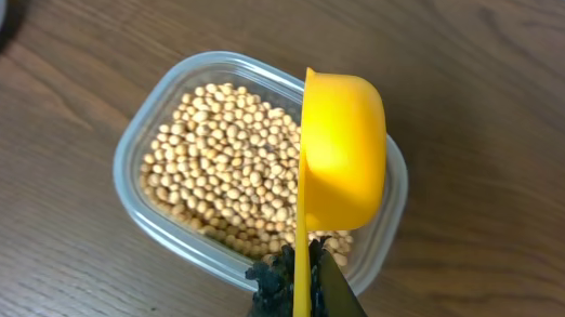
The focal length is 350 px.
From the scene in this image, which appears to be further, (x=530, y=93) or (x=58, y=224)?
(x=530, y=93)

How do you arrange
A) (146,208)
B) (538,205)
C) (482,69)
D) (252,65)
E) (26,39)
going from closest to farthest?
1. (146,208)
2. (252,65)
3. (26,39)
4. (538,205)
5. (482,69)

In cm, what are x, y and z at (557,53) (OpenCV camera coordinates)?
(29.1, -11.1, 35.8)

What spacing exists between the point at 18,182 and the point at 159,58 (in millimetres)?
135

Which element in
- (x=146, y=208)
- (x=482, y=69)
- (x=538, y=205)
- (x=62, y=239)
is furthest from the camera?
(x=482, y=69)

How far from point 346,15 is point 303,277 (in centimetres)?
30.1

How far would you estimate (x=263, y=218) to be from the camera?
0.22m

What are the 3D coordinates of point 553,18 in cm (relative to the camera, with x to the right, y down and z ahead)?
(29.6, -15.2, 37.0)

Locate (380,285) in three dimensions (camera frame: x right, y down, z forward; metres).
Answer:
(0.075, 0.096, 0.265)

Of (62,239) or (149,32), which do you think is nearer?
(62,239)

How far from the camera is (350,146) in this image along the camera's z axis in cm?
11.0

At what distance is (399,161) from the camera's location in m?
0.21

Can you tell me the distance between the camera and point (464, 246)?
284mm

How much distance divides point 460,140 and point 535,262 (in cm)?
12.0

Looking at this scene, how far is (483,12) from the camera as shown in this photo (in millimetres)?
356

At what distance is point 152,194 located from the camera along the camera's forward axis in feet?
0.66

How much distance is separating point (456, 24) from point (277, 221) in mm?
278

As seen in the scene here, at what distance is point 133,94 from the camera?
27.6cm

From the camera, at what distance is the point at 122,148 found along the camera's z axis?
19.2 centimetres

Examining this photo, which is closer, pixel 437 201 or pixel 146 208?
pixel 146 208

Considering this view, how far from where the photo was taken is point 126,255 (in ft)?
0.81

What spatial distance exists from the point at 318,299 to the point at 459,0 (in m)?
0.38

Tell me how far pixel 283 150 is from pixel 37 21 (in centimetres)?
22.7
